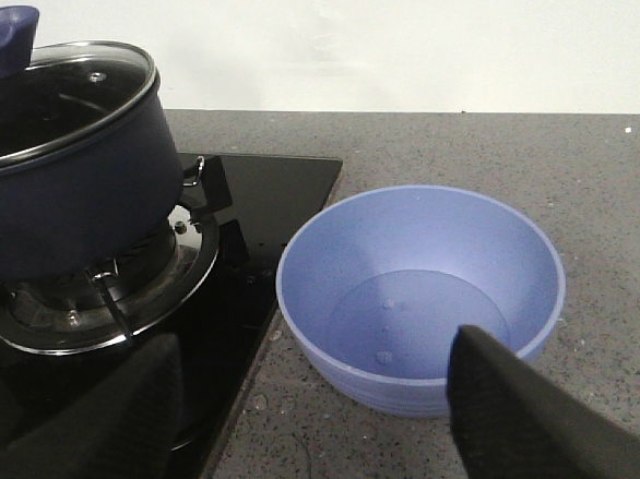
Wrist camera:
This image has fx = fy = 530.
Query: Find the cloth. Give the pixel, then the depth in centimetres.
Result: I can't spot any cloth.
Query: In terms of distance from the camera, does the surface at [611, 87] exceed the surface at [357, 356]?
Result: yes
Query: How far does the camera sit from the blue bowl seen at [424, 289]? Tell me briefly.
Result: About 35.1 centimetres from the camera.
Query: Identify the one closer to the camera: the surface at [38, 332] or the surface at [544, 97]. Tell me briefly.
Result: Should be the surface at [38, 332].
